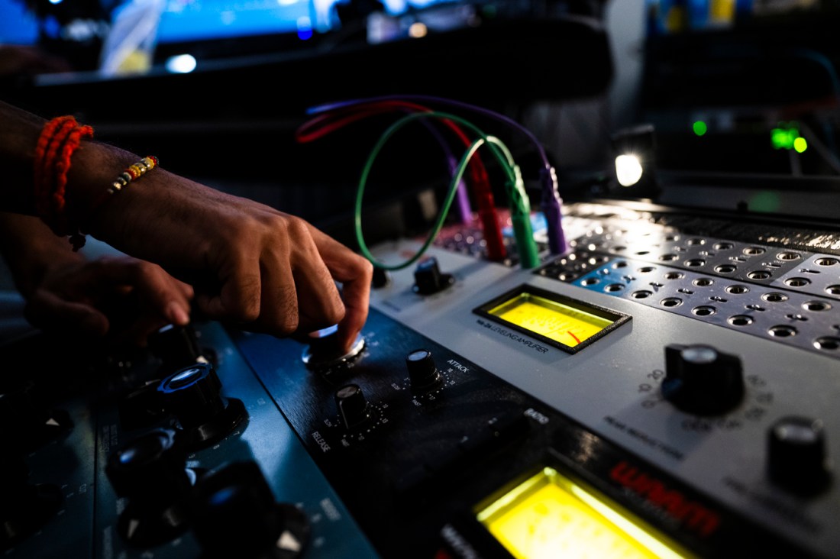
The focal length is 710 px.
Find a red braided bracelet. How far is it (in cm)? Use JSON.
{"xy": [56, 173], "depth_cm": 34.6}
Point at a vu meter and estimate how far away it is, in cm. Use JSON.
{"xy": [552, 317], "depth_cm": 40.0}
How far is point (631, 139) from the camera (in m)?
0.52
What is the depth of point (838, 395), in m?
0.28
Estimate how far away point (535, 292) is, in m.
0.42
